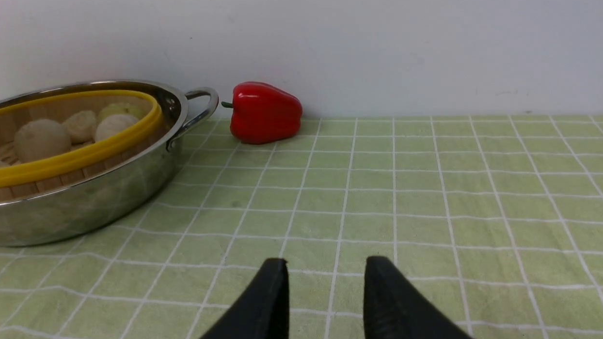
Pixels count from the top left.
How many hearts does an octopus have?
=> An octopus has three hearts.
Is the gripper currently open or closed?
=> The gripper is open.
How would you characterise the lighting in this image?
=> Soft and fairly even
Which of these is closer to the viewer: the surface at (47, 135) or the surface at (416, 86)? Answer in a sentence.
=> Of the surface at (47, 135) and the surface at (416, 86), nearest the camera position is the surface at (47, 135).
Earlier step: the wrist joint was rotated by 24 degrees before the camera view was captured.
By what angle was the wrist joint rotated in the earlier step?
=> The wrist joint was rotated by 24 degrees.
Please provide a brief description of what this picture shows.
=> A tiled surface holds a metal vessel with a yellow-rimmed container of pale, rounded items inside it and a red bell pepper nearby, with two dark gripper fingers at the bottom edge.
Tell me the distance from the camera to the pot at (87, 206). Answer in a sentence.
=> The range from the camera to the pot at (87, 206) is 38.4 centimetres.
